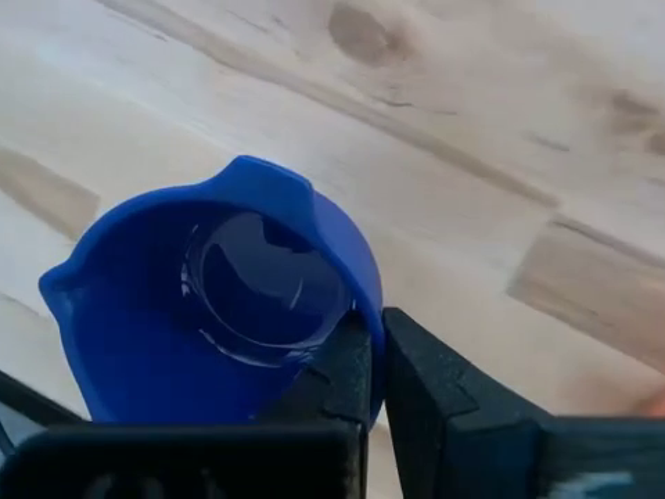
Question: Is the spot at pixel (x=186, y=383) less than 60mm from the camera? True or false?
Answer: false

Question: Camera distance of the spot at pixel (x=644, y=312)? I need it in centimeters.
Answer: 18.3cm

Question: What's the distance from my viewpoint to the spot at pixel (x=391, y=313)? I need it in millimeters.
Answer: 102mm

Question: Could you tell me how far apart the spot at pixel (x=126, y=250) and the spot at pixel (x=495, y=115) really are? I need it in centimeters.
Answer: 14.3cm

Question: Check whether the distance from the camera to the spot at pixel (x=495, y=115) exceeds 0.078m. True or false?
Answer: true

